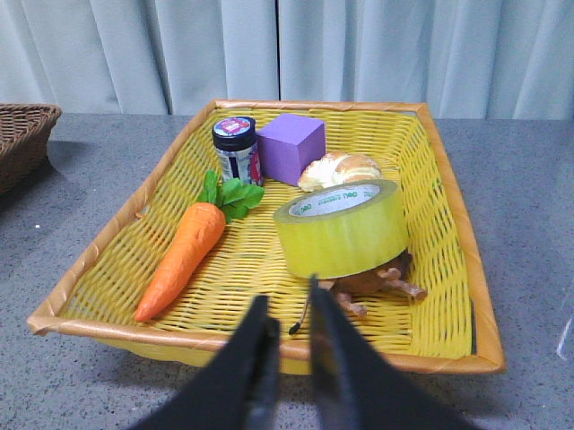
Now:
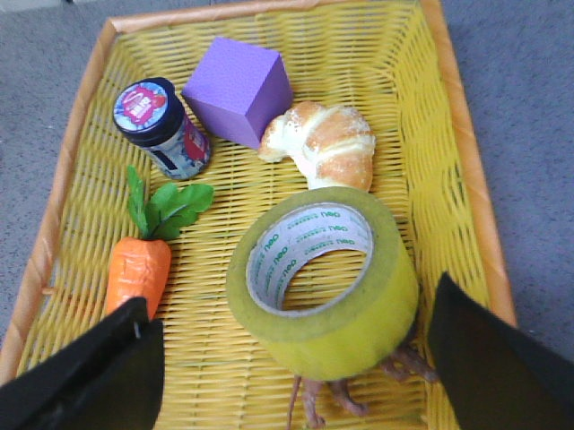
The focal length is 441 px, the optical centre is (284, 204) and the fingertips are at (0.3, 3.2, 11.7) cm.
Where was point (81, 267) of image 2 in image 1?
[161, 216]
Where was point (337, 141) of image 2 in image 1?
[358, 167]
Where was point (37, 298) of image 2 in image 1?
[131, 215]
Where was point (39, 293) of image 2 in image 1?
[133, 213]
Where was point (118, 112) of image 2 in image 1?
[217, 128]
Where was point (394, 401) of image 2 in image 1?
[385, 321]
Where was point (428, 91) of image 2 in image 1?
[420, 156]
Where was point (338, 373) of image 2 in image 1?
[347, 264]
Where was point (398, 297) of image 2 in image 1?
[393, 216]
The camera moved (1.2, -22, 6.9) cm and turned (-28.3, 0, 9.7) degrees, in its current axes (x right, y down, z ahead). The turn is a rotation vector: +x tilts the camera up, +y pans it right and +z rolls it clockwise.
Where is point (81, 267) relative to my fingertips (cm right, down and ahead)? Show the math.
Same point in image 1: (161, 216)
Lens distortion: small
With the camera's turn undone = (161, 216) rotated by (28.3, 0, -9.7) degrees = (132, 8)
Parallax in y = 8 − 267 = -259 px
Pixels from centre = 8 − 204 = -196 px
Depth = (focal length × move down − pixels from centre × move ahead) ÷ parallax = (441 × (-22) − (-196) × 6.9) ÷ (-259) = (-9702 − (-1352.4)) ÷ (-259) = -8349.6 ÷ (-259) = 32.2 cm
Right of the camera ≈ -14.7 cm
Down from the camera ≈ 4.5 cm
Offset = (right, down, depth) − fingertips = (-14.7, 4.5, 32.2) − (0.3, 3.2, 11.7) = (-15.0, 1.3, 20.5) cm
Would the fingertips close on that exact spot? no
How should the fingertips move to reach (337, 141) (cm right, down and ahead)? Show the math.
Same point in image 1: (358, 167)
Lens distortion: small
With the camera's turn undone = (358, 167) rotated by (28.3, 0, -9.7) degrees = (343, -98)
Parallax in y = -98 − 141 = -239 px
Pixels from centre = -98 − 204 = -302 px
Depth = (focal length × move down − pixels from centre × move ahead) ÷ parallax = (441 × (-22) − (-302) × 6.9) ÷ (-239) = (-9702 − (-2083.8)) ÷ (-239) = -7618.2 ÷ (-239) = 31.9 cm
Right of the camera = (x − centre x) × depth ÷ focal length = (337 − 284) × 31.9 ÷ 441 = 3.8 cm
Down from the camera = (y − centre y) × depth ÷ focal length = (141 − 204) × 31.9 ÷ 441 = -4.6 cm
Offset = (right, down, depth) − fingertips = (3.8, -4.6, 31.9) − (0.3, 3.2, 11.7) = (3.5, -7.8, 20.2) cm
Would the fingertips close on that exact spot? no
